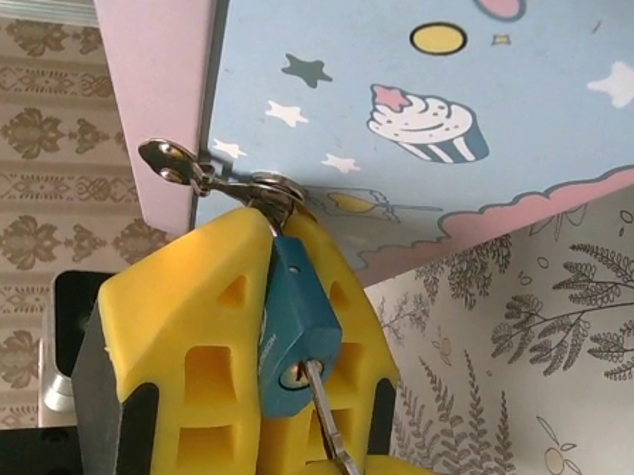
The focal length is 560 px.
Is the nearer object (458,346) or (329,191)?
(329,191)

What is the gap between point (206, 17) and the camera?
0.234 ft

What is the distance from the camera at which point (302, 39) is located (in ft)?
0.23

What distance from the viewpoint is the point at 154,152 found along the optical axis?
112 millimetres

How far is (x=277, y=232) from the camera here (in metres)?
0.11

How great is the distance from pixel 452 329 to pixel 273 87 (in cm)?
15.8

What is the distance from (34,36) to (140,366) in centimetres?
80.2

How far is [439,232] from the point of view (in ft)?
0.39

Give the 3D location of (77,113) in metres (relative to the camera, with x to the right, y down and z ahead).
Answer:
(-0.312, -0.162, 0.750)

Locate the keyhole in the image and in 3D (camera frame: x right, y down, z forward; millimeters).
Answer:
(294, 376), at (-4, 25, 97)

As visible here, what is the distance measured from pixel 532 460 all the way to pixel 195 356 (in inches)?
4.64

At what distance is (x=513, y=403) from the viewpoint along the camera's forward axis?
174 mm

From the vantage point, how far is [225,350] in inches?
3.98

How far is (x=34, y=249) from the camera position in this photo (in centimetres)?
70.0

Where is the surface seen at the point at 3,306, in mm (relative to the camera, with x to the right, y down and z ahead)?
(-375, 83, 676)

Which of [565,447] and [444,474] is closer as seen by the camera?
[565,447]

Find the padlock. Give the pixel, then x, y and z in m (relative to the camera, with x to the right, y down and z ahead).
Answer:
(296,333), at (-0.003, 0.016, 0.092)

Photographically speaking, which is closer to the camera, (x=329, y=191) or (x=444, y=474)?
(x=329, y=191)

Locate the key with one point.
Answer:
(329, 424)

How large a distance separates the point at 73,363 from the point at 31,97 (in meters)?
0.68
